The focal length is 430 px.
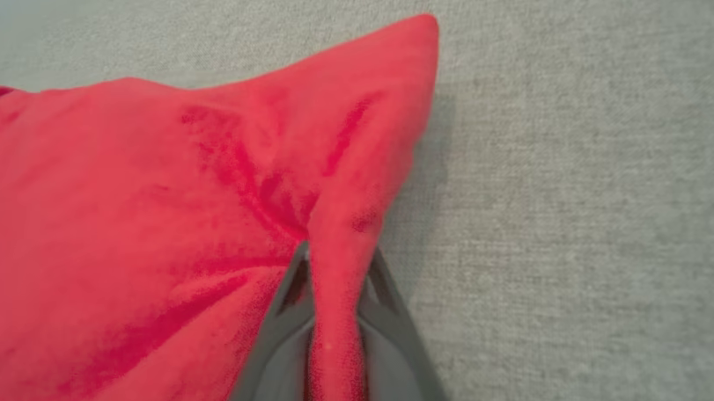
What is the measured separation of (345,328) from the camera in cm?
7.6

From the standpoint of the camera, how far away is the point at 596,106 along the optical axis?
0.11 m

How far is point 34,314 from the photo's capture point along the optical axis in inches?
4.19

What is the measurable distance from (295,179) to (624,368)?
0.08m

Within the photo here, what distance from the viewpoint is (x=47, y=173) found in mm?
133

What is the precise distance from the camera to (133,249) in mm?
111

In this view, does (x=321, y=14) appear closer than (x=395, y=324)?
No

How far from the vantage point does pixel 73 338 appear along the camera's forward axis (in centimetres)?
10.1

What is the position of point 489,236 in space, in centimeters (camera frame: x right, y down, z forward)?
(3.0, 0.8, 10.2)

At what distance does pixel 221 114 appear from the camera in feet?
0.42

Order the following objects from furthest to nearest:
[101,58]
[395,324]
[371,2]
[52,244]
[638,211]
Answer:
[101,58] > [371,2] > [52,244] > [638,211] > [395,324]

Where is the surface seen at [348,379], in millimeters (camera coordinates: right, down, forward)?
(-1, 30, 72)

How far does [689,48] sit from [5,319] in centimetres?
19.4

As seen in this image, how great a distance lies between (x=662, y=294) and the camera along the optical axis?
87 mm

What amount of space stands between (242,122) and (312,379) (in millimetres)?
79

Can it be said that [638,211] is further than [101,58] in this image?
No

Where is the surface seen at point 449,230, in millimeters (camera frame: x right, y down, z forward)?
(22, 7, 106)

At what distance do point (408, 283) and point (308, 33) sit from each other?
115 mm

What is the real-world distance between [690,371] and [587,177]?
0.144 ft

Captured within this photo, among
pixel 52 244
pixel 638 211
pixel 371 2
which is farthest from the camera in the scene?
pixel 371 2

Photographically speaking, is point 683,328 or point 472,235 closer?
point 683,328

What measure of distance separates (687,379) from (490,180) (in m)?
0.05

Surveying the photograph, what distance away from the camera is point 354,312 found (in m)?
0.08
